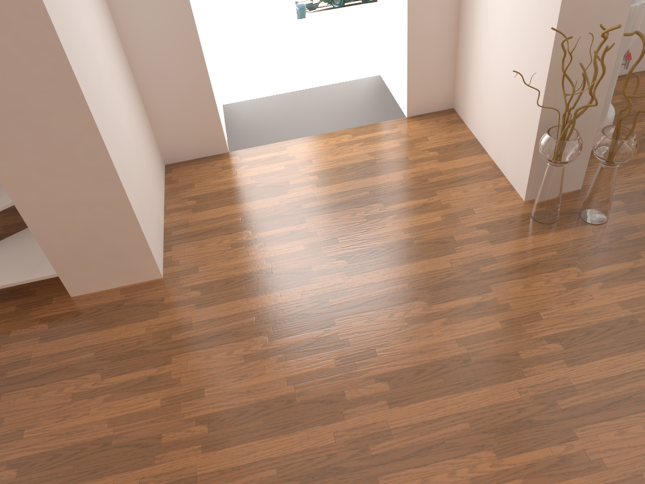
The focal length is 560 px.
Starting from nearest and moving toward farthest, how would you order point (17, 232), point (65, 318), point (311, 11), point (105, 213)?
point (105, 213) < point (65, 318) < point (17, 232) < point (311, 11)

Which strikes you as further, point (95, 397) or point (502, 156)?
point (502, 156)

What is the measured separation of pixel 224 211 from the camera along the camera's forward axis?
3448 millimetres

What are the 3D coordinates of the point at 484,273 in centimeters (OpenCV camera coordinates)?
(83, 16, 286)

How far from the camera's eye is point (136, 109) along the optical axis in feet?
10.9

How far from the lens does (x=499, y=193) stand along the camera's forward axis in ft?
10.8

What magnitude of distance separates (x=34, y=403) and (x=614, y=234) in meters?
3.00

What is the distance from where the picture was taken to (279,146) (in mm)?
3914

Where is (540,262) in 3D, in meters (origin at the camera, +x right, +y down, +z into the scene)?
(1.12, 0.11, 2.88)

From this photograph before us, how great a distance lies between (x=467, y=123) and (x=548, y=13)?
130 cm

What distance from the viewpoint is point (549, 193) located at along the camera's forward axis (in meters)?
2.95

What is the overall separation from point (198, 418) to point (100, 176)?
1.19 m

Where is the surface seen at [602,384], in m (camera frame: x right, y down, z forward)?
(1.17, 0.60, 2.34)

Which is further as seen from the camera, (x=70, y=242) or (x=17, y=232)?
(x=17, y=232)

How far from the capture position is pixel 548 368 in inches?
95.4

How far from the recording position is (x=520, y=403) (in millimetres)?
2320

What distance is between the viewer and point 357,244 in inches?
122

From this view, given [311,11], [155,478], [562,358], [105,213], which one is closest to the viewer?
[155,478]

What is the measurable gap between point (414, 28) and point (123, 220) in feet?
7.18

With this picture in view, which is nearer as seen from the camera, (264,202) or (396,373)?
(396,373)

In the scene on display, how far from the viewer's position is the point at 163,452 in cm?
232

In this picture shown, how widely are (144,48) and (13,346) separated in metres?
1.83

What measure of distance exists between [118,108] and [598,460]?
2.70 meters
